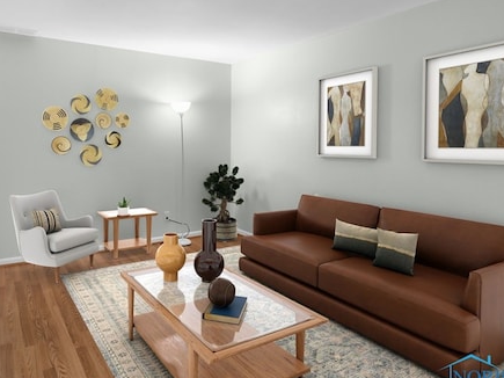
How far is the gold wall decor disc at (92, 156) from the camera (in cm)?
459.0
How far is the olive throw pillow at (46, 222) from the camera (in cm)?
378.3
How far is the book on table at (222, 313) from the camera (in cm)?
204.5
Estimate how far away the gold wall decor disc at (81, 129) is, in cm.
452.0
